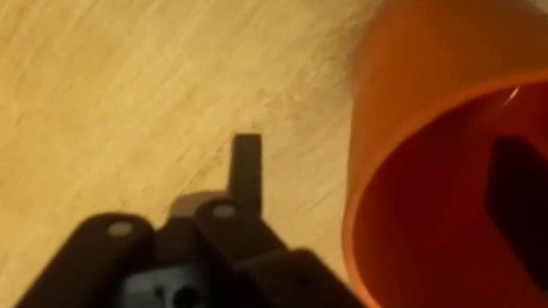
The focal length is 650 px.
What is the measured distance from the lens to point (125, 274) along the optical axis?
0.350 feet

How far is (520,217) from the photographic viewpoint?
15.2 centimetres

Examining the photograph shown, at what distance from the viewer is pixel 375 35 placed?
0.628ft

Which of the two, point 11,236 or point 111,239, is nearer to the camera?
point 111,239

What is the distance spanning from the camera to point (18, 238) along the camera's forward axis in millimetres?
256

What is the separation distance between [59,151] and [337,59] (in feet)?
0.341

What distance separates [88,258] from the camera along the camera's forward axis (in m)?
0.108

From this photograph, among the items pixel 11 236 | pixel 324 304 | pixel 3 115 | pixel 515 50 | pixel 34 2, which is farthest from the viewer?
pixel 11 236

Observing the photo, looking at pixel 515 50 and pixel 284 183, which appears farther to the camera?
pixel 284 183

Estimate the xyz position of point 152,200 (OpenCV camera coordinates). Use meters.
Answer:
(-0.045, 0.017, 0.243)

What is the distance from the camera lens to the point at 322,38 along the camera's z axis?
8.05 inches

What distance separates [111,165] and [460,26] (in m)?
0.134

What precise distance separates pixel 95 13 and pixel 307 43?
0.223 ft

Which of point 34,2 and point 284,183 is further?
point 284,183

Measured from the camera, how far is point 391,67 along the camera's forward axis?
0.163 metres

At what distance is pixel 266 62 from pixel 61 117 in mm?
75

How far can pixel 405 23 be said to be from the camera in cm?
17.6

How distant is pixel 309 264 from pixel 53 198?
167 millimetres

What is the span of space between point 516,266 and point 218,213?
0.320 ft

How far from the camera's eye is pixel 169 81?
214mm

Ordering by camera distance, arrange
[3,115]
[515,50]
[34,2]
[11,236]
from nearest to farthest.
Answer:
[515,50] → [34,2] → [3,115] → [11,236]

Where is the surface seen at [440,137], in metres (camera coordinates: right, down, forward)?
(0.054, -0.006, 0.216)

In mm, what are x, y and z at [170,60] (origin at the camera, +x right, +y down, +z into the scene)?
(-34, -31, 210)
